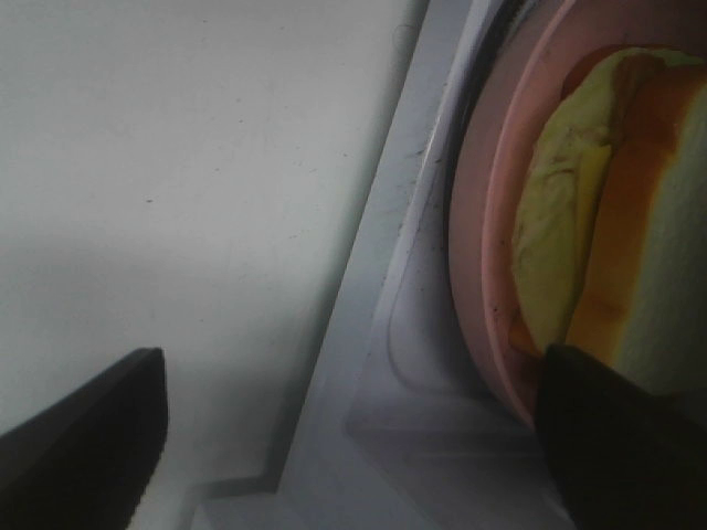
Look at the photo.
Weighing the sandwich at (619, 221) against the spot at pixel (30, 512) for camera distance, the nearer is the spot at pixel (30, 512).
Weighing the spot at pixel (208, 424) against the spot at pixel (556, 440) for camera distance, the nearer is the spot at pixel (556, 440).
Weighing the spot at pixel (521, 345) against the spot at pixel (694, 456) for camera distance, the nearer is the spot at pixel (694, 456).
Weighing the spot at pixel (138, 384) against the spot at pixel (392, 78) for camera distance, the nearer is the spot at pixel (138, 384).
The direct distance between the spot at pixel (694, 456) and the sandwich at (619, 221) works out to 15.8 cm.
